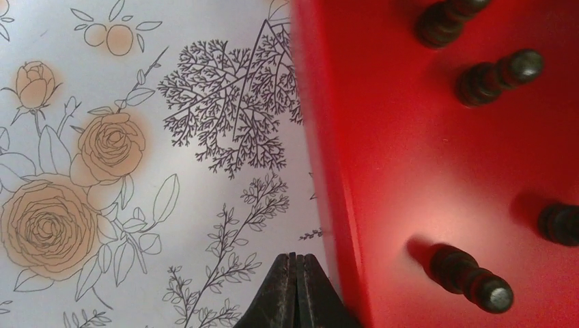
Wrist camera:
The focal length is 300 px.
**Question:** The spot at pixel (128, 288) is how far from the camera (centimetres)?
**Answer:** 12 centimetres

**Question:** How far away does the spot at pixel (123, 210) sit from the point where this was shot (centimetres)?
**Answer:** 12 centimetres

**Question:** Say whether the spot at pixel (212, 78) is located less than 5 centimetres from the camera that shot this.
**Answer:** No

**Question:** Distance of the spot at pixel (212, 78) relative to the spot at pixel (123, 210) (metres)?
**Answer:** 0.06 metres

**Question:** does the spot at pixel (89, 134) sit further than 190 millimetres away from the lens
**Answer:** No

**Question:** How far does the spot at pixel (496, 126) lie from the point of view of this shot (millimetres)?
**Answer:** 117 millimetres

